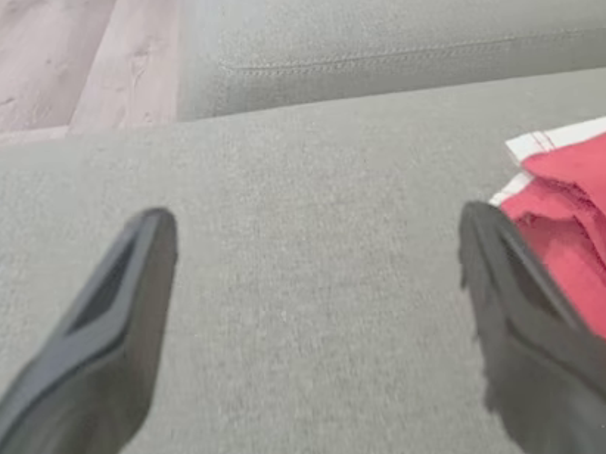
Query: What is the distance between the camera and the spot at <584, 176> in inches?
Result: 10.2 inches.
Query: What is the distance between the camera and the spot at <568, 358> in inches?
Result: 3.0 inches.
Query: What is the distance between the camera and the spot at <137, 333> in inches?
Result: 3.4 inches.
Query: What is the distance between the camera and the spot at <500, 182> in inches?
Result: 14.0 inches.
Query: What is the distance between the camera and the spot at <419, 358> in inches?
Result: 10.7 inches.
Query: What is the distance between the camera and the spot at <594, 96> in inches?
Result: 17.1 inches.
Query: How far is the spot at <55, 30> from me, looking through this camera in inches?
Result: 69.5 inches.
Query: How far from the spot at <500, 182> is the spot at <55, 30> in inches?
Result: 65.0 inches.
